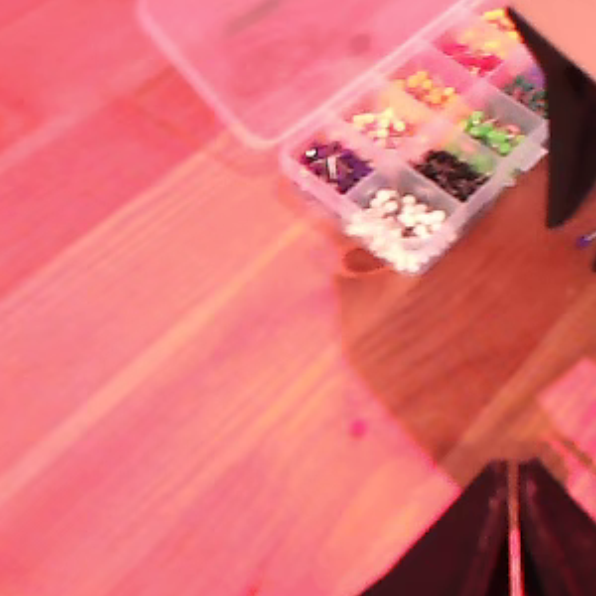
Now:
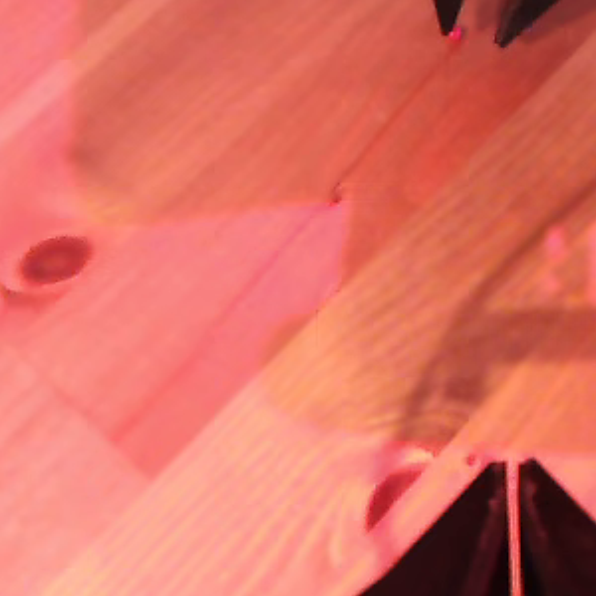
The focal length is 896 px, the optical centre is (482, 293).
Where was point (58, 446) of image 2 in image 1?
out of view
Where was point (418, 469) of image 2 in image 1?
out of view
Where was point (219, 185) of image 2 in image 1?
[144, 583]
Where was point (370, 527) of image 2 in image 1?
out of view
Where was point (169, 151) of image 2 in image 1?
[98, 553]
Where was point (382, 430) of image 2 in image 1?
out of view
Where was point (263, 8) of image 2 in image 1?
[189, 414]
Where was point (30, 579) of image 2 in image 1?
out of view
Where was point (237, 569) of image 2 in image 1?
out of view
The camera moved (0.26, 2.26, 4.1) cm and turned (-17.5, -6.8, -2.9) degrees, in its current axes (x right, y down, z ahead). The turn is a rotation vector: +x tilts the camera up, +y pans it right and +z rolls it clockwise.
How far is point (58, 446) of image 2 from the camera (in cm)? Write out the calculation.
In image 1: out of view, so can't triangulate
Depth ≈ 20.4 cm
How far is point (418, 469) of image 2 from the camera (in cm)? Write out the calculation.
In image 1: out of view, so can't triangulate
Depth ≈ 20.6 cm
